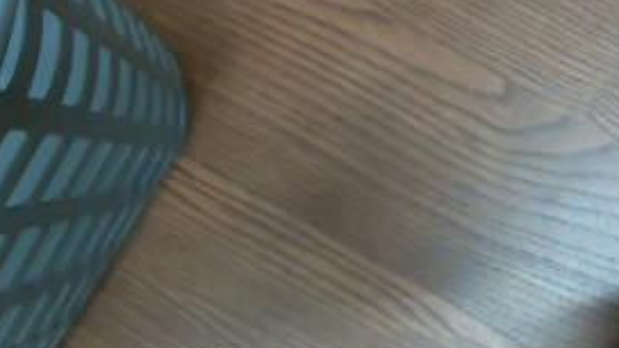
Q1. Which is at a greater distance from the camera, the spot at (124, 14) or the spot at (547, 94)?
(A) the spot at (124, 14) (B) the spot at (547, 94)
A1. (B)

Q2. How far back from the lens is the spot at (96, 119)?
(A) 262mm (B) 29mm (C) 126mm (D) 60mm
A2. (A)

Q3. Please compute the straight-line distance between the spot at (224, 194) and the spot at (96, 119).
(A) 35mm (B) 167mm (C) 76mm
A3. (B)

